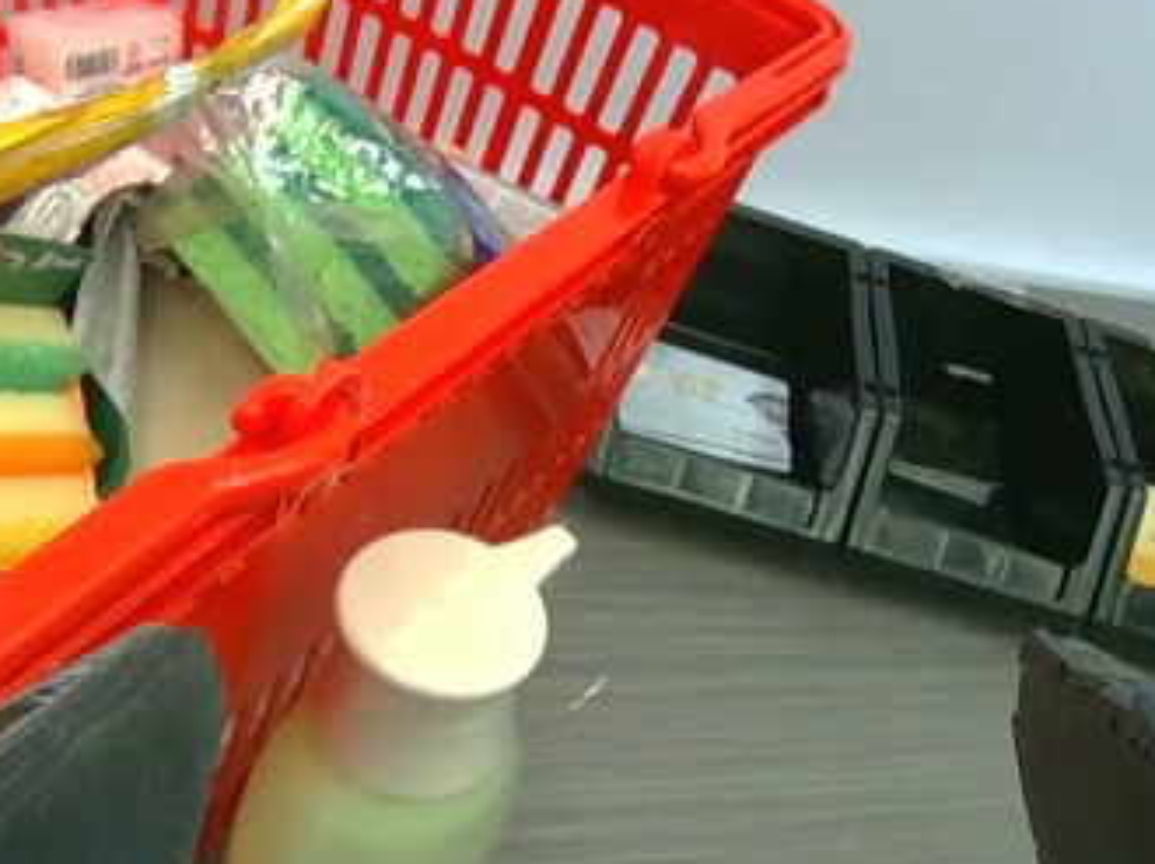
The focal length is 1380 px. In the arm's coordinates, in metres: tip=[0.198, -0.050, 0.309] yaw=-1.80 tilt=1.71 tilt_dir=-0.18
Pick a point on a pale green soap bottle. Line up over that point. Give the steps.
Pale green soap bottle: pixel (379, 799)
Where the gripper would land: below the image
Offset right in the image ≈ -0.009 m
Offset up in the image ≈ 0.088 m
Image right, in the arm's axes = (cos(yaw), sin(yaw)) = (cos(-1.80), sin(-1.80)) = (-0.227, -0.974)
Image up, in the arm's axes = (-sin(yaw), cos(yaw)) = (0.974, -0.227)
Move = offset right · image right + offset up · image up = -0.009 · (-0.227, -0.974) + 0.088 · (0.974, -0.227) = (0.088, -0.011) m
Goal = tip + move = (0.198, -0.050) + (0.088, -0.011) = (0.286, -0.061) m
Length of the move = √(0.088² + (-0.011)²) = 0.089 m
Lined up already (within 0.02 m)? 0.089 ≥ 0.02, so no
